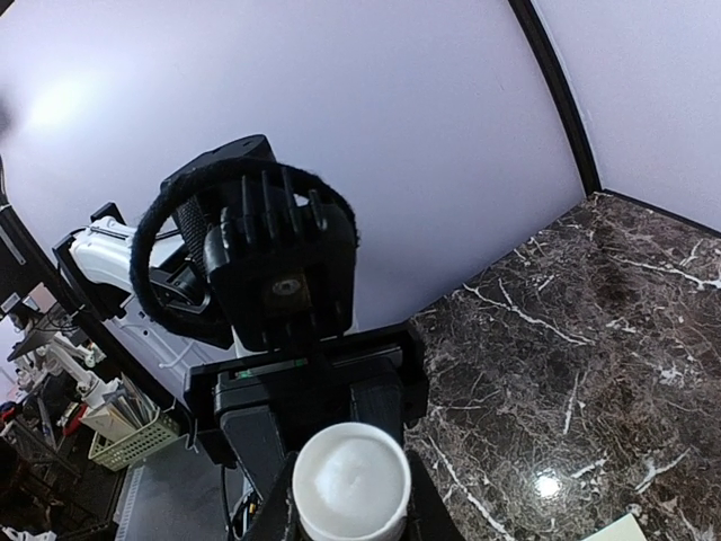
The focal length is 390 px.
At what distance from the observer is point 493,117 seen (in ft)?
2.069

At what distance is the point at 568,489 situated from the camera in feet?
0.992

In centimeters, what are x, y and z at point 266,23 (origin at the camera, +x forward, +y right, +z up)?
(51.1, -13.1, 38.9)

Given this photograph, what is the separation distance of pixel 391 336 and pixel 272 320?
69 millimetres

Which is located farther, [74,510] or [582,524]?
[74,510]

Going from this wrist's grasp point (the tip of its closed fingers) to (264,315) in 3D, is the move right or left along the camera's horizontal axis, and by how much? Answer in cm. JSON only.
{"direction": "left", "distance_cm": 2.4}

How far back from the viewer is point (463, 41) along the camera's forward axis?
0.572 m

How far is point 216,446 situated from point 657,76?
2.185ft

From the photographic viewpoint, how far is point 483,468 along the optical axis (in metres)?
0.381

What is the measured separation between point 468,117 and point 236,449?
0.652 m

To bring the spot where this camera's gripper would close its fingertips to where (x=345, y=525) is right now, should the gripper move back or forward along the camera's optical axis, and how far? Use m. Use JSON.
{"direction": "back", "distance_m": 0.032}

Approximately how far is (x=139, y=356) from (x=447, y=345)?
59.3 centimetres

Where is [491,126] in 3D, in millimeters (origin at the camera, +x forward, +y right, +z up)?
(636, 257, 261)

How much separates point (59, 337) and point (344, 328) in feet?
4.317

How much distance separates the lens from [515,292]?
588mm

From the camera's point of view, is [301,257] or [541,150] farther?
[541,150]

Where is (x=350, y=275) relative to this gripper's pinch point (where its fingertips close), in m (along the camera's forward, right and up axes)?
(0.008, 0.000, 0.051)

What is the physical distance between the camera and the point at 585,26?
463 mm

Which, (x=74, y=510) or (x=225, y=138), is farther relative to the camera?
(x=74, y=510)

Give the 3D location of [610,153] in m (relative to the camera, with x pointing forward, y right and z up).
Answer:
(0.603, 0.499, 0.225)

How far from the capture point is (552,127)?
655mm

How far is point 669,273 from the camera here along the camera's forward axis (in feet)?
1.364

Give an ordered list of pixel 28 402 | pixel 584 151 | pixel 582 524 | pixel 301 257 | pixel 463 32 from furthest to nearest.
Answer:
pixel 28 402 → pixel 584 151 → pixel 463 32 → pixel 582 524 → pixel 301 257

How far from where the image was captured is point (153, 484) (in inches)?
25.93

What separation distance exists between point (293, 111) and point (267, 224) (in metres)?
0.549

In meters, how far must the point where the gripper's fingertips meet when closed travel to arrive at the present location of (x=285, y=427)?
0.056

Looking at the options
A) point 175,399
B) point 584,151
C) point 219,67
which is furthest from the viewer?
point 175,399
